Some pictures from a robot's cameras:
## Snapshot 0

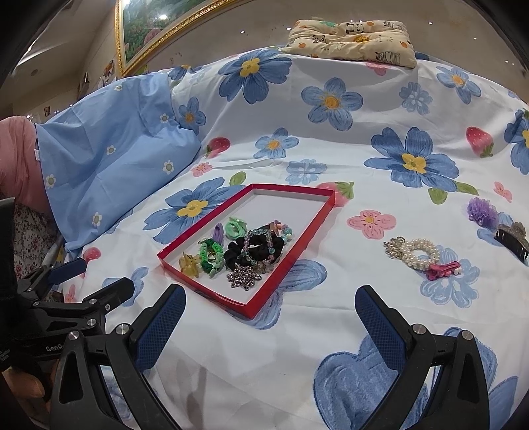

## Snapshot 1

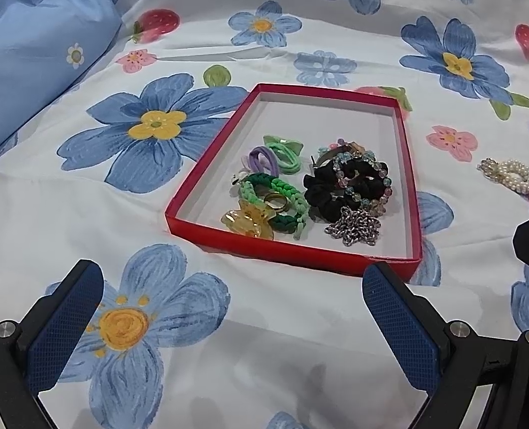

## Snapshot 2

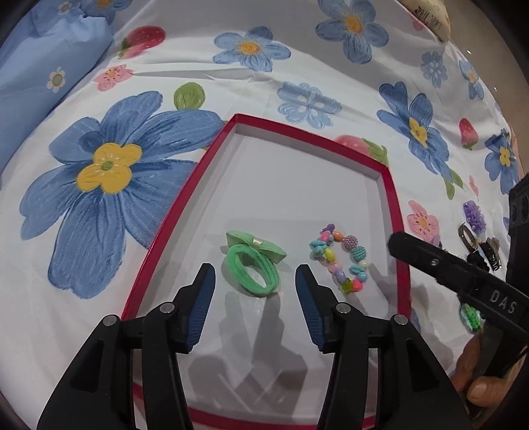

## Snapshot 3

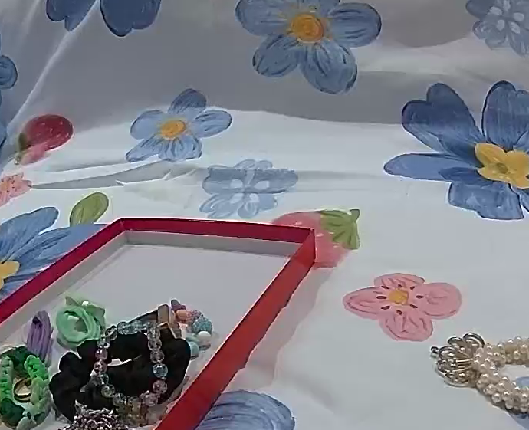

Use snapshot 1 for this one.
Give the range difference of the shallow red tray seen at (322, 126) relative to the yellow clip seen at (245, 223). 5.5 in more distance.
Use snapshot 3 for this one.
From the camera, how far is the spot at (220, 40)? Depth: 24.2 in.
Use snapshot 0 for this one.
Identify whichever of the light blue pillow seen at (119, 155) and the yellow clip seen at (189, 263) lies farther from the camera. I think the light blue pillow.
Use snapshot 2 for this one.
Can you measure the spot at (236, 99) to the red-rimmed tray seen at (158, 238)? That's roughly 9.5 in.
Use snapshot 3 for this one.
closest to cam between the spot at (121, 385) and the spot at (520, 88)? The spot at (121, 385) is closest.
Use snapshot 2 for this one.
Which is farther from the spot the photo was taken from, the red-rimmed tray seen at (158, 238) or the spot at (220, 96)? The spot at (220, 96) is the more distant one.
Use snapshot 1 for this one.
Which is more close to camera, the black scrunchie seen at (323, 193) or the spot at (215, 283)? The spot at (215, 283) is closest.
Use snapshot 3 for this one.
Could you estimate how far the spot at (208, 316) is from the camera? The camera is 13.5 in from the spot at (208, 316).
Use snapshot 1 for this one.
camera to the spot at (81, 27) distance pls It's 17.9 in away.
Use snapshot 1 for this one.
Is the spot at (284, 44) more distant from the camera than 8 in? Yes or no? Yes.
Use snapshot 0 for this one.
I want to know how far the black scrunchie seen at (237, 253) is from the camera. Close to 11.9 in.
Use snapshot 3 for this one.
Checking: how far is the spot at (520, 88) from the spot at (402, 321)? ~16.9 in
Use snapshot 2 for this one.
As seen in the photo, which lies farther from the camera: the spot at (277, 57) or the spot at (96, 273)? The spot at (277, 57) is the more distant one.
